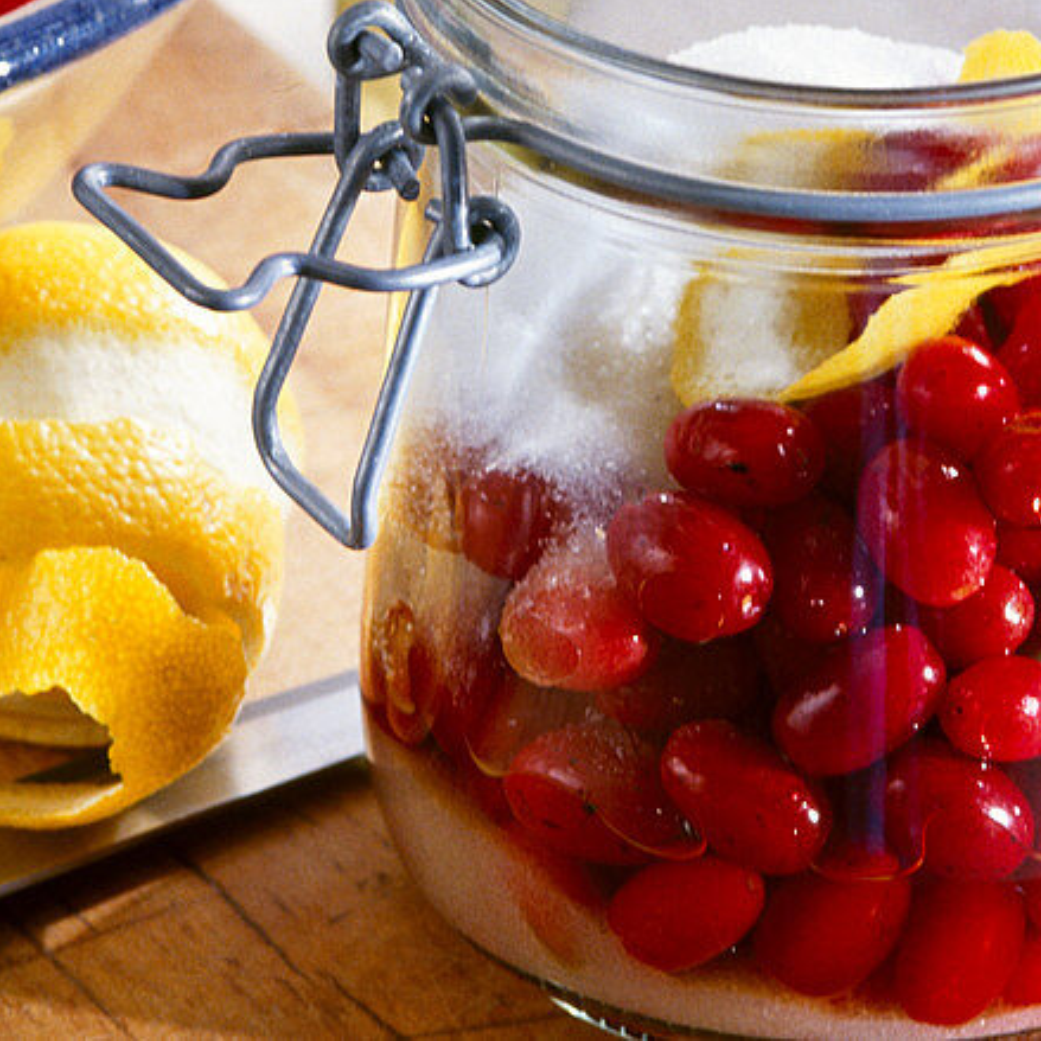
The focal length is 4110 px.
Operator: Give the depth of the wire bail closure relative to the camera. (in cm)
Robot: Roughly 43 cm.
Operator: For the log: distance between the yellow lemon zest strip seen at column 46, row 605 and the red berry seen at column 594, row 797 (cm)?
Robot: Roughly 7 cm.
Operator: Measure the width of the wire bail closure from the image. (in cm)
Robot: Roughly 5 cm.
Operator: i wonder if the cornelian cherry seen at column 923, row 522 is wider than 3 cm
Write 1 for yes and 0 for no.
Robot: 0
